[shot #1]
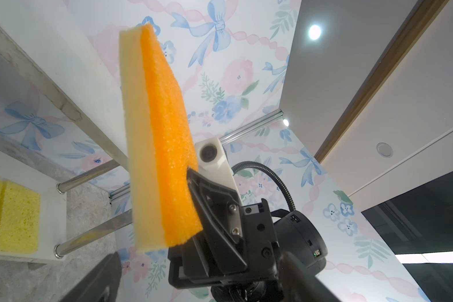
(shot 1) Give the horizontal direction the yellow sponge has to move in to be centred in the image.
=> Right.
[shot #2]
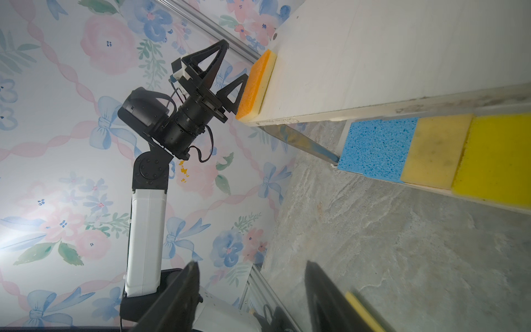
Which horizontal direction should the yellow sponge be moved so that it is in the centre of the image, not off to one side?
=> Left.
